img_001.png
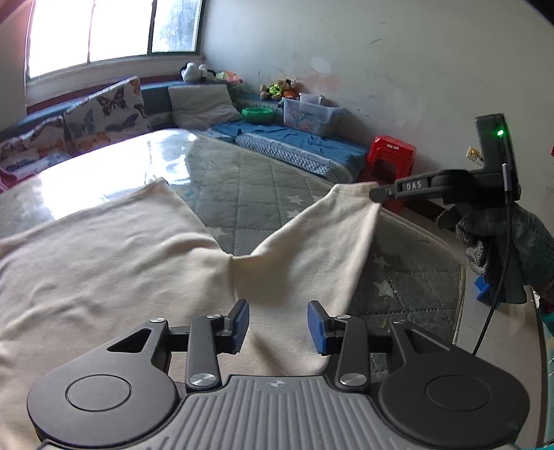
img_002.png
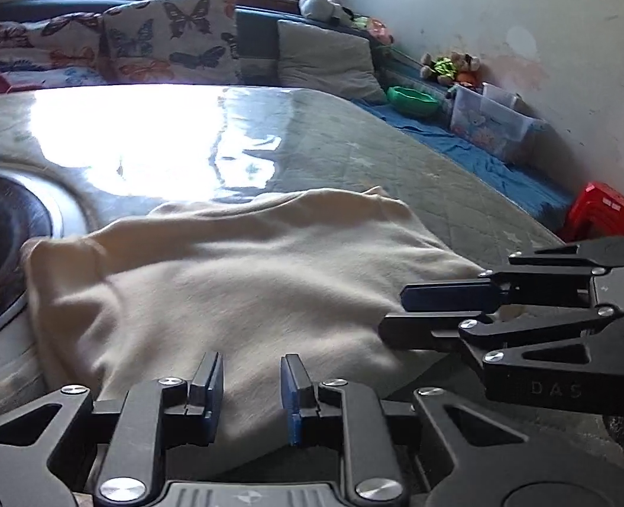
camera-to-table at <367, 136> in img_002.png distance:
57 centimeters.
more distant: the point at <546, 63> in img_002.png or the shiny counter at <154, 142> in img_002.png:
The point at <546, 63> in img_002.png.
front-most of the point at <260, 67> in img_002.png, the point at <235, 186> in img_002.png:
The point at <235, 186> in img_002.png.
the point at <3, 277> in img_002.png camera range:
21 centimeters.
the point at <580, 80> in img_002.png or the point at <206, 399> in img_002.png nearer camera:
The point at <206, 399> in img_002.png.
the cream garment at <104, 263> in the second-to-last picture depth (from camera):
20 centimeters.
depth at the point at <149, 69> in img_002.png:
159 centimeters.
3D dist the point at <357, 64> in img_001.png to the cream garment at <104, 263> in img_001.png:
209 centimeters.
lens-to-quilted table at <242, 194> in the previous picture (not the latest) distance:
34 centimeters.
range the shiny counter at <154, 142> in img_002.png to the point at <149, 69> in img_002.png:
145 centimeters.
